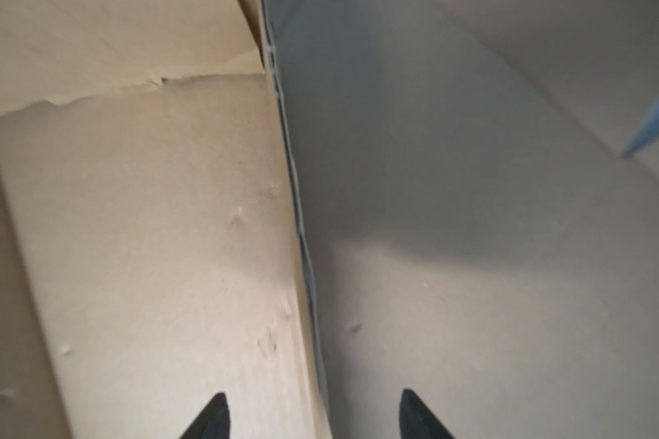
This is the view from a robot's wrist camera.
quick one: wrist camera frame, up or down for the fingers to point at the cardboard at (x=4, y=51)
up
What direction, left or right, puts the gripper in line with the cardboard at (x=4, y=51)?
left
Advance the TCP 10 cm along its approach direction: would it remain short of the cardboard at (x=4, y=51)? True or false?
false
